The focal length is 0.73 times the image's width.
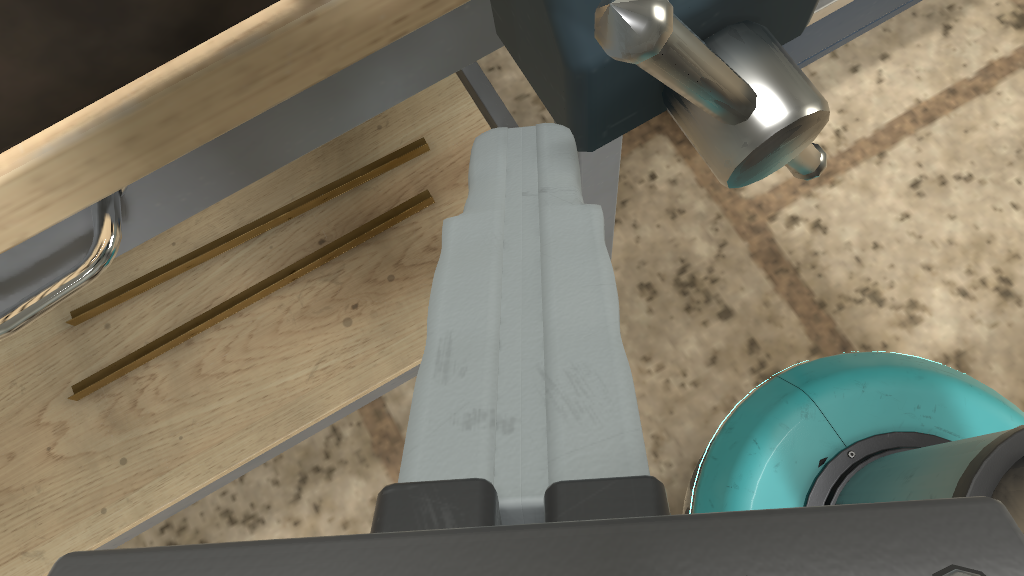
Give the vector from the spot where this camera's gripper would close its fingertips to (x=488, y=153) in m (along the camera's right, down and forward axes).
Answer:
(-0.008, 0.001, -0.016)

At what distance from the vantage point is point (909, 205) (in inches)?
45.14

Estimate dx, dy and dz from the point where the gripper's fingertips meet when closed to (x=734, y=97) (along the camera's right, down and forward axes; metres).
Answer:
(0.043, -0.011, -0.010)

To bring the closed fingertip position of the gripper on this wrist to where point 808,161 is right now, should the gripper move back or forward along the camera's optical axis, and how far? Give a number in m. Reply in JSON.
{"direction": "forward", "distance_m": 0.064}

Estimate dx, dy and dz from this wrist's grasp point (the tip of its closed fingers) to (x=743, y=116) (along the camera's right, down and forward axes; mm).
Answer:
(48, -10, 0)

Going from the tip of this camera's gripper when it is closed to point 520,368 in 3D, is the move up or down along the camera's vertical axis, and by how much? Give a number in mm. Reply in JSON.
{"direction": "down", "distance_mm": 38}

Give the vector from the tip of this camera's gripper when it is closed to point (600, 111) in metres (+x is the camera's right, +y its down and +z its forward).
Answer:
(0.019, -0.015, 0.018)

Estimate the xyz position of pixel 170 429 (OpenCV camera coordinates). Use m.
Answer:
(-0.407, 0.169, 0.901)

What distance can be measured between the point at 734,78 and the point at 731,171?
2.8cm

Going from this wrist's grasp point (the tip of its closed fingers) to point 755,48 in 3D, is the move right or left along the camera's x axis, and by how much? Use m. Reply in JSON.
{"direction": "right", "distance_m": 0.053}

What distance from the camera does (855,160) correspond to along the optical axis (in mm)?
1176

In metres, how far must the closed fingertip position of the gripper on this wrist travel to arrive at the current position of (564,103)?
0.03

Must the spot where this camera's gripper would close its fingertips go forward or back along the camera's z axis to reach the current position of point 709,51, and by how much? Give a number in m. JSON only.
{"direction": "back", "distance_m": 0.028}

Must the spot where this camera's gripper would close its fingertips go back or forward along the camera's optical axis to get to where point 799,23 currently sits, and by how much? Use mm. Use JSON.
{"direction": "forward", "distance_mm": 33}

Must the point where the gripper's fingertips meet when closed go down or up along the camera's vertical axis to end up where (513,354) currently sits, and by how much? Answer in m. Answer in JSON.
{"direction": "down", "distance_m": 0.036}

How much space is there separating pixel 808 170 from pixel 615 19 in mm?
148

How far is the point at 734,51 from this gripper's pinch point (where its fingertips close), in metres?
0.06

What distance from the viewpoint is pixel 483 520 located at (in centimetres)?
7.4

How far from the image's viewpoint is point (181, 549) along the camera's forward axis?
66 mm
